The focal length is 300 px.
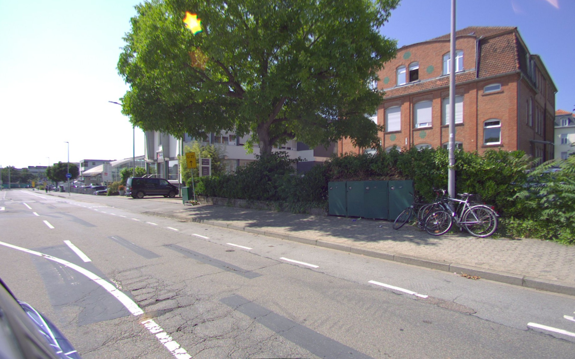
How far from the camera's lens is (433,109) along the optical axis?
90.2 ft

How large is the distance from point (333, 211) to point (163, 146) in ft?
90.0

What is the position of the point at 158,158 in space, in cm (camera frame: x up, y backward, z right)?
(231, -3574, -1491)

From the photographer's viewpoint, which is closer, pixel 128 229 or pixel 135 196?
pixel 128 229

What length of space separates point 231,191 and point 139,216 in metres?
5.01

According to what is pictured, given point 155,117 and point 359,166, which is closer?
point 359,166

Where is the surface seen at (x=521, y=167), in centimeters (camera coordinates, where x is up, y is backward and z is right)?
(25, -684, 545)

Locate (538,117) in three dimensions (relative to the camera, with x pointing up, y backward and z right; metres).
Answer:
(6.39, -32.05, 27.41)

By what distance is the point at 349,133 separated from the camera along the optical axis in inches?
507

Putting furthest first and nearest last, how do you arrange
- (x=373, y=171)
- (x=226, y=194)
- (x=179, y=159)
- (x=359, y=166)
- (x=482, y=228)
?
1. (x=179, y=159)
2. (x=226, y=194)
3. (x=373, y=171)
4. (x=359, y=166)
5. (x=482, y=228)

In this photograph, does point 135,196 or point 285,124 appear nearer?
point 285,124

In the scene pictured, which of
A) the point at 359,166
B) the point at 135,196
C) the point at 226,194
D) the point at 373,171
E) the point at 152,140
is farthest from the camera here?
the point at 152,140

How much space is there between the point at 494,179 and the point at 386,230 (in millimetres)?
2807

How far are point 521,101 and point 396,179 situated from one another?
76.6ft

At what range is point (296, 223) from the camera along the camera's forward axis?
9.90 m

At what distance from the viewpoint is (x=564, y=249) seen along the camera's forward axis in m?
5.95

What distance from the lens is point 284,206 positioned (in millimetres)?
12551

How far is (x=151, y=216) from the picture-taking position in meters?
15.5

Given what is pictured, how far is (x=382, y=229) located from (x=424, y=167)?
6.77 feet

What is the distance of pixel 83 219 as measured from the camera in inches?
527

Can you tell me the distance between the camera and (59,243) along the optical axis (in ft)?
24.7

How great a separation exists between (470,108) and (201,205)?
23.2m

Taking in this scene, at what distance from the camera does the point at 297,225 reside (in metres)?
9.71
